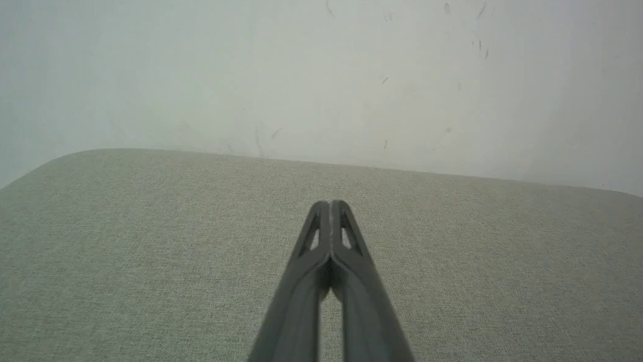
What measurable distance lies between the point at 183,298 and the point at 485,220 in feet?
1.139

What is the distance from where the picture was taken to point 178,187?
0.383 metres

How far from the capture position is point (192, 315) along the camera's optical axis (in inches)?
8.88

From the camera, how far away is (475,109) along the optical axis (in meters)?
0.596

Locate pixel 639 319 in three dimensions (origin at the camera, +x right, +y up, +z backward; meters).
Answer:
(0.310, -0.135, -0.254)

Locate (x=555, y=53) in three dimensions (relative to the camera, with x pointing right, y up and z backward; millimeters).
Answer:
(450, 247, -540)

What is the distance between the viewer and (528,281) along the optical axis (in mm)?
281

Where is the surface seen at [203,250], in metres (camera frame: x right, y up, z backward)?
(-0.109, -0.065, -0.283)

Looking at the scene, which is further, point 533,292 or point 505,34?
point 505,34

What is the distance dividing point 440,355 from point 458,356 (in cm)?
1.4

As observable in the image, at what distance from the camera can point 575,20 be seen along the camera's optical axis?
0.512 meters

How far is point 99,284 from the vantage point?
246 millimetres

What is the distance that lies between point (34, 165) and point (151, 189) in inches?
20.92

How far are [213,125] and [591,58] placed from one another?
2.516 feet

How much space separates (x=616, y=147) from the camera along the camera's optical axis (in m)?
0.620

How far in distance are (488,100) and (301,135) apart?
1.275 ft

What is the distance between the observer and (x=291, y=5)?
0.525m

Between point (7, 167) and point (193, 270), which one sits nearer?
point (193, 270)

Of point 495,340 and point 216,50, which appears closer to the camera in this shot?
point 495,340

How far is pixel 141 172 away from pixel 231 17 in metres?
0.312

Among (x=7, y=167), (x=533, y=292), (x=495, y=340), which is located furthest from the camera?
(x=7, y=167)

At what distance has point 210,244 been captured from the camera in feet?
0.953

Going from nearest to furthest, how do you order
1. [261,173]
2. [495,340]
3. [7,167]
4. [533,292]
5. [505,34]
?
1. [495,340]
2. [533,292]
3. [261,173]
4. [505,34]
5. [7,167]
